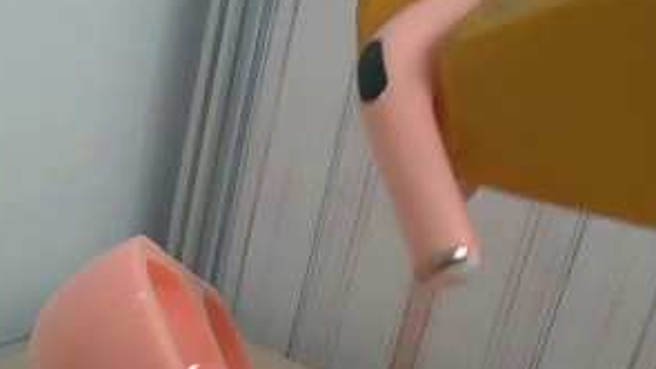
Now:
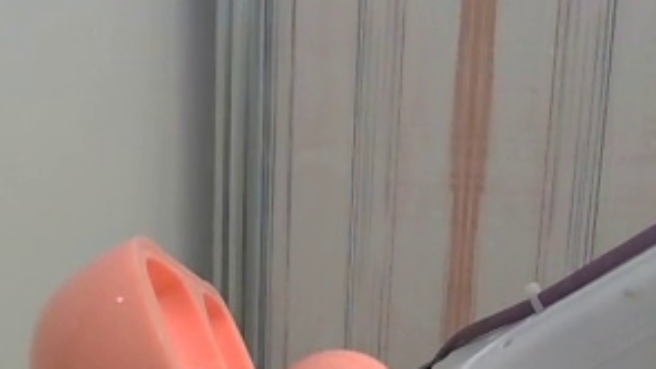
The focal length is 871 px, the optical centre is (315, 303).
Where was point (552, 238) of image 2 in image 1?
hidden
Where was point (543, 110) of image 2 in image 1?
out of view
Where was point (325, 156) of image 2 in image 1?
out of view
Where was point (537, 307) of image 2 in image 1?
moved
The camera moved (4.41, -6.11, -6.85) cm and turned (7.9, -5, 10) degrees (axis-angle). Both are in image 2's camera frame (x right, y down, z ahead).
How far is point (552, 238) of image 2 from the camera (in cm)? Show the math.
In image 1: hidden, so can't triangulate
Depth by eye ≈ 77.6 cm
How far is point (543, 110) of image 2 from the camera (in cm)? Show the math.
In image 1: out of view, so can't triangulate
Depth by eye ≈ 76.5 cm
